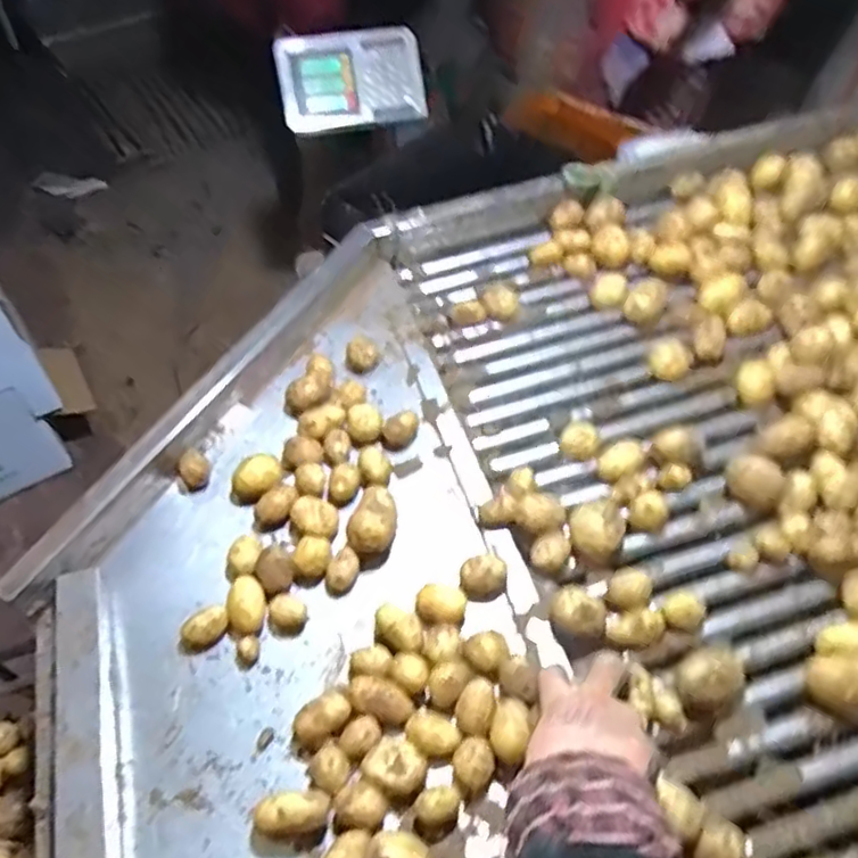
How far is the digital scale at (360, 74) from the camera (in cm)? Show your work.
Edges: (279, 88), (421, 69)
Real size ≈ 25.4 cm
Size in pixels = √((421 − 279)² + (88 − 69)²) = 143 px
Focal length ≈ 730 px
Distance from the camera = focal length × real size / size in pixels = 730 × 25.4 / 143 = 129.7 cm
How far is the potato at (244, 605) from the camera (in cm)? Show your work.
Edges: (244, 575), (249, 635)
Real size ≈ 5.3 cm
Size in pixels = √((249 − 244)² + (635 − 575)²) = 60 px
Distance from the camera = focal length × real size / size in pixels = 730 × 5.3 / 60 = 64.5 cm
